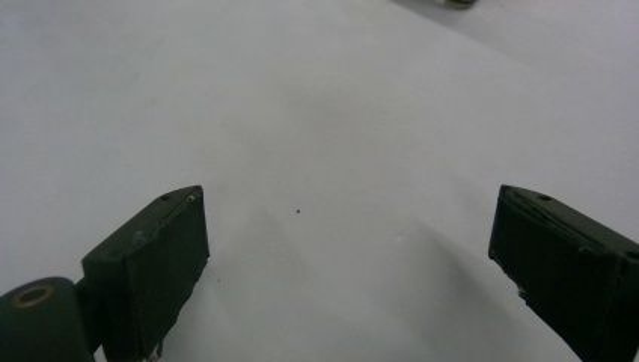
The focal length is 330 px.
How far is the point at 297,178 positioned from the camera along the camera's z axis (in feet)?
0.40

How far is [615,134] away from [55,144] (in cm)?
23.3

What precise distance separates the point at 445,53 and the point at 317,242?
118mm

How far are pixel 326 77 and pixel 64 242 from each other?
118 millimetres

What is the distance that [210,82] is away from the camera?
144 mm

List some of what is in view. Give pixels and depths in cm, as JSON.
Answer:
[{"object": "bare mat", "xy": [317, 98], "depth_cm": 14.3}]

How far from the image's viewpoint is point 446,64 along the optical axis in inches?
6.28

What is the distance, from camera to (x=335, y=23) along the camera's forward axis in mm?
170

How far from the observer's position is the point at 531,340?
10.0 centimetres

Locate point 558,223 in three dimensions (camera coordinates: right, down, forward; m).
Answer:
(0.051, 0.009, 0.070)

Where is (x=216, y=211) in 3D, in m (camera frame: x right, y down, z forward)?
(-0.036, 0.011, 0.114)

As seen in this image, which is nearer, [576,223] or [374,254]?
[576,223]

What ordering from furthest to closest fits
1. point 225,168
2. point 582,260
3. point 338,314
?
point 225,168 > point 338,314 > point 582,260

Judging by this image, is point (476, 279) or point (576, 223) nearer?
point (576, 223)

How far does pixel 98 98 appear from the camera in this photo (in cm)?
13.6

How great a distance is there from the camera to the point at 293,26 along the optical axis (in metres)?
0.17

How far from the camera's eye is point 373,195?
0.398 ft

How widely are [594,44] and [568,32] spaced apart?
0.01 metres
